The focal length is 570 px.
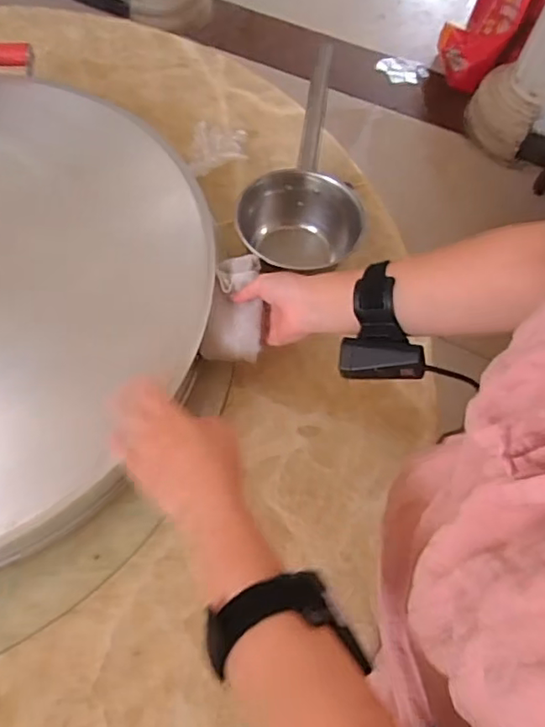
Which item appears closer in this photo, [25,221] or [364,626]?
[364,626]

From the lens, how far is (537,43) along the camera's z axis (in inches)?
64.00

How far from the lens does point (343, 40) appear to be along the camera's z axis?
81.02 inches

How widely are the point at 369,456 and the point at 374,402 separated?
0.066m

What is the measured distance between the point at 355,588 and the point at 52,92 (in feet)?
2.225

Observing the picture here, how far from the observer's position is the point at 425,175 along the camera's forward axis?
73.34 inches

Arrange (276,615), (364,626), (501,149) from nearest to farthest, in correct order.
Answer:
(276,615)
(364,626)
(501,149)

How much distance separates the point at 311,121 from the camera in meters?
0.777

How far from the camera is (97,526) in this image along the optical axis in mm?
603

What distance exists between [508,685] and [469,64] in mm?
2154

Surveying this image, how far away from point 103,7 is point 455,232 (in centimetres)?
157.0

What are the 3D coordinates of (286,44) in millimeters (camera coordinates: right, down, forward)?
(51, -1179, 2017)

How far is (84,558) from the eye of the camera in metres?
0.591

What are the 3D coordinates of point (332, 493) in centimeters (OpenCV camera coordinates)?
(6.3, 13.6, 64.2)

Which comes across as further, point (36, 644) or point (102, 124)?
point (102, 124)

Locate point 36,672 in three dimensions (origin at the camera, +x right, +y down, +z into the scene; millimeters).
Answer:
(-219, 282, 547)

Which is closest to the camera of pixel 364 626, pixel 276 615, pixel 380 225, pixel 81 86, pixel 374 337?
pixel 276 615

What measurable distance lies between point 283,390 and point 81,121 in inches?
17.34

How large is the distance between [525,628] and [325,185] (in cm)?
59.3

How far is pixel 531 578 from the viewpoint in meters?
0.240

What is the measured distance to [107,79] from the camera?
0.900 m

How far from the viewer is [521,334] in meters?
0.315

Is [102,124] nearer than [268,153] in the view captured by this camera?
Yes
